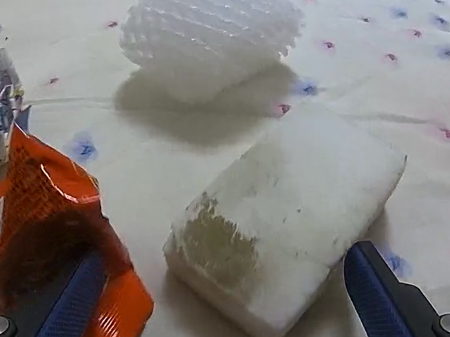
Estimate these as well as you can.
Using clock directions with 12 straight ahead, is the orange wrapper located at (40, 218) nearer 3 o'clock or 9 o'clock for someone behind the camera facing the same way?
9 o'clock
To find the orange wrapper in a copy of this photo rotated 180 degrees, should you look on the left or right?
right
